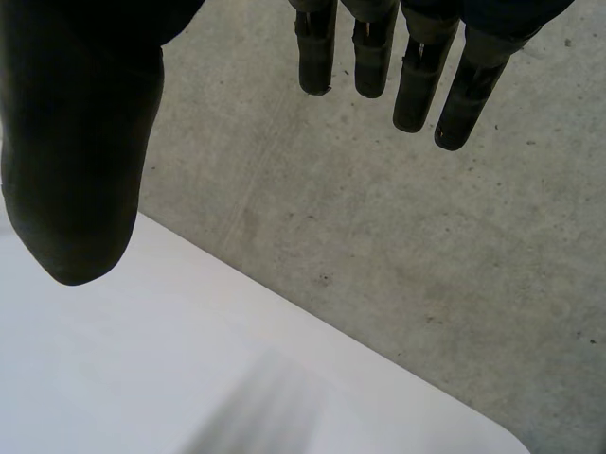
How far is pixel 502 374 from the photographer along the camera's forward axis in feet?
2.113

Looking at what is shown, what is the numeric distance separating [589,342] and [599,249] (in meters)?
0.156

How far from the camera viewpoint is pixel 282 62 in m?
0.678

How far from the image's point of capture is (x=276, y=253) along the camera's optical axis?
2.391ft

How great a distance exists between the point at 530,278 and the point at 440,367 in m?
0.220

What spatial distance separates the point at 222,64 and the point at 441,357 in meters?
0.679

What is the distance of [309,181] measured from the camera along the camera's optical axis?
27.28 inches

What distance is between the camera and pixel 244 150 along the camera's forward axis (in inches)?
28.30

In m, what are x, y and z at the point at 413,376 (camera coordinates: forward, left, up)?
(0.671, -0.205, -0.277)

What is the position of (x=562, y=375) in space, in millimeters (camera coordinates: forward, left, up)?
(618, -441, -255)

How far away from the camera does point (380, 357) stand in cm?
68.7

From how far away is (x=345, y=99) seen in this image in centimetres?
65.6

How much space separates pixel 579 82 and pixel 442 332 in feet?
1.482

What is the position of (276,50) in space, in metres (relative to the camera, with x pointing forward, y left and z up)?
(0.677, 0.041, 0.316)

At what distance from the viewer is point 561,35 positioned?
1.819 ft

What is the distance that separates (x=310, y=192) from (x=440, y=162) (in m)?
0.233

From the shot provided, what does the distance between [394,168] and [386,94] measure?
128mm

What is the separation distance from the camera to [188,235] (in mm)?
775
